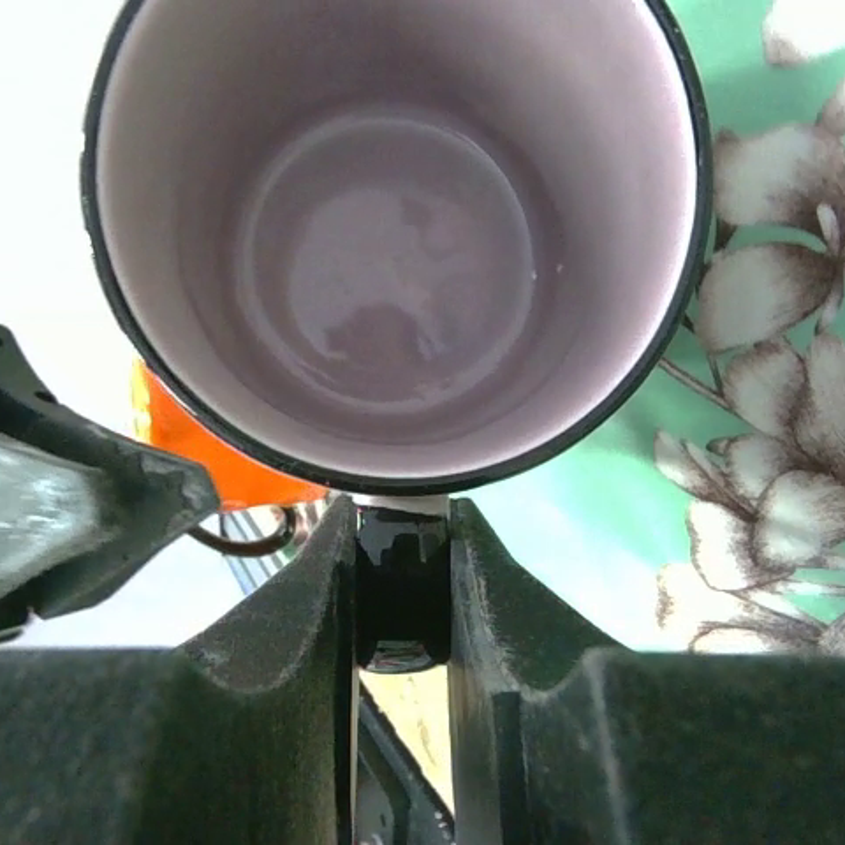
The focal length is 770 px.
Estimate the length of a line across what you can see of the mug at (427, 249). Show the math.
Real size ≈ 8.9 cm
Edges: (94, 249), (705, 249)
Apparent size = 705 - 94 = 611 px
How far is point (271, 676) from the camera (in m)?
0.064
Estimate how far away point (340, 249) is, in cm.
15.3
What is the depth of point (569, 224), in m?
0.142
